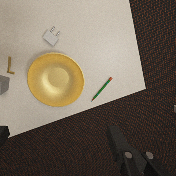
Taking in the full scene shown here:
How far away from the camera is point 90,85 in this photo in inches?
15.70

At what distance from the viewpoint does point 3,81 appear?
32.8 centimetres

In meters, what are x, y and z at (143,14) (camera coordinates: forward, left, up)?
(1.149, -0.541, 0.727)

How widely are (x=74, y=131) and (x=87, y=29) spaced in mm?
1540

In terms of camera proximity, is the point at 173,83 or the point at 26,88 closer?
the point at 26,88

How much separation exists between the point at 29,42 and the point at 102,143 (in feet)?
5.922

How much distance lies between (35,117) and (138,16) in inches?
51.37

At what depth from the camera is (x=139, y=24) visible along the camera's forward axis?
3.872 feet

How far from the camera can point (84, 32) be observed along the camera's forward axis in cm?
33.2

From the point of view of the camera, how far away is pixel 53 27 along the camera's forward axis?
12.19 inches

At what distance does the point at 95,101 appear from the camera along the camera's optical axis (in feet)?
1.391

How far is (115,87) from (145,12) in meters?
1.137

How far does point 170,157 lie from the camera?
2024 millimetres

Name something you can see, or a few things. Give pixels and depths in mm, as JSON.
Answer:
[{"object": "bowl", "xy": [55, 79], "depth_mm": 373}, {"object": "hex key", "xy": [9, 66], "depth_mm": 339}, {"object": "pencil", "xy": [102, 88], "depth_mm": 398}, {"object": "charger", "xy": [51, 37], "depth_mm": 313}]

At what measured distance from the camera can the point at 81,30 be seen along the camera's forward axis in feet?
1.081

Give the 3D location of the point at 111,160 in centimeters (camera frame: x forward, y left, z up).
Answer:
(193.3, -39.2, -122.4)
